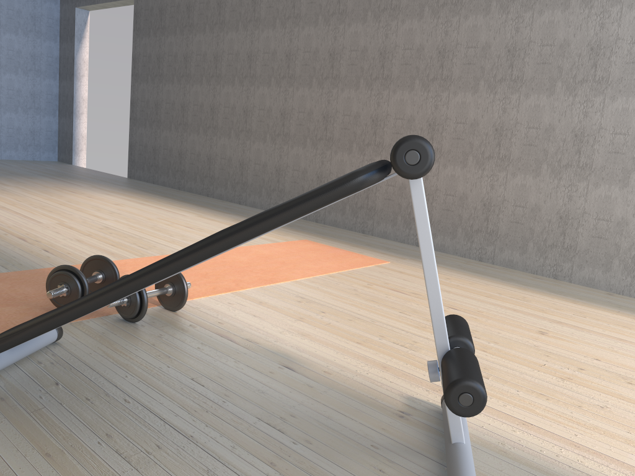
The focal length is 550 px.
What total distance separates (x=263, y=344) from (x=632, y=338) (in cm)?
164

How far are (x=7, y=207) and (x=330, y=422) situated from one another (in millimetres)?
3469

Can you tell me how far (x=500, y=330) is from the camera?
234 centimetres

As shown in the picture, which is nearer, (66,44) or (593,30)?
(593,30)

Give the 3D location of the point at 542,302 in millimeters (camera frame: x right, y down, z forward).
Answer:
(1169, 336, 2851)

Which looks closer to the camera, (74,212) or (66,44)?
(74,212)

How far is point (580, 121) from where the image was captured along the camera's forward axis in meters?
3.28

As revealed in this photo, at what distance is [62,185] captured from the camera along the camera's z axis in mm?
5393

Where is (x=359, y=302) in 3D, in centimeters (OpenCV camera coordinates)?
(19, 30, 252)

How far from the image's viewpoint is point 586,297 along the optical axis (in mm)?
3065

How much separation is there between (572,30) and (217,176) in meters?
3.45

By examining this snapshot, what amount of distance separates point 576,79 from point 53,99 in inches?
271

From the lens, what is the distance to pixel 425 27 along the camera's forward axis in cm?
390

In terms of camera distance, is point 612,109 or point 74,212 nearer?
point 612,109

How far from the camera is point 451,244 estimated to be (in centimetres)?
389

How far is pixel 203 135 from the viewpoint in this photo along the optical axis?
5639mm

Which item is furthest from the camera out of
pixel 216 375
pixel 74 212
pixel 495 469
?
pixel 74 212

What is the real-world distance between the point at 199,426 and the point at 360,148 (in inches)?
129

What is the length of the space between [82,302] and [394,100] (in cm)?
330

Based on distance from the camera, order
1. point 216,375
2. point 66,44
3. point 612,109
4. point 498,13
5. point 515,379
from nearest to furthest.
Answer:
point 216,375, point 515,379, point 612,109, point 498,13, point 66,44

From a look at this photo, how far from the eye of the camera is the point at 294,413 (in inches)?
57.6

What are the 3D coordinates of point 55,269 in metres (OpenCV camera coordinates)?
(-0.95, 0.11, 1.99)

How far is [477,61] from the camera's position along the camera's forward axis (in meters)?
3.67
